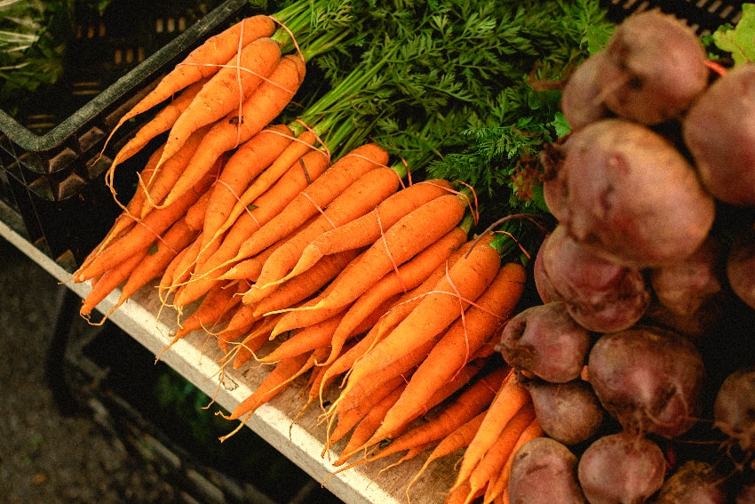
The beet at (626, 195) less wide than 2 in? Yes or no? No
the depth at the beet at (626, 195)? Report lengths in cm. 47 cm
